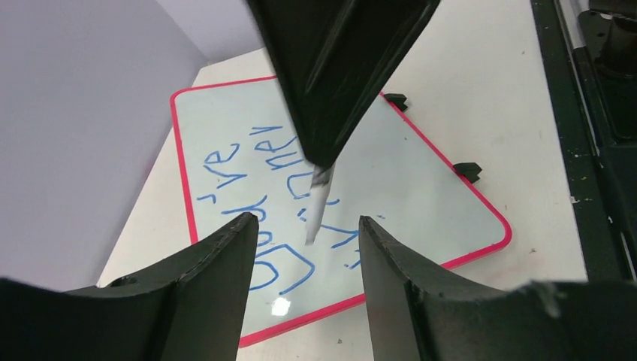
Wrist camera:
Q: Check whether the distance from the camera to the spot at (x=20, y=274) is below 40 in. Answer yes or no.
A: Yes
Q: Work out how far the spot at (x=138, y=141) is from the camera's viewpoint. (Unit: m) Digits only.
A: 0.690
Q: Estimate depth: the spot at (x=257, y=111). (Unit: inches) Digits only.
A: 16.1
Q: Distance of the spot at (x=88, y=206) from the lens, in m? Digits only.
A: 0.592
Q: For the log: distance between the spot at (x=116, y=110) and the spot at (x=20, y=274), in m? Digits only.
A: 0.331
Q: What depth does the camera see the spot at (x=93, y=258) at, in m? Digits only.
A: 0.594
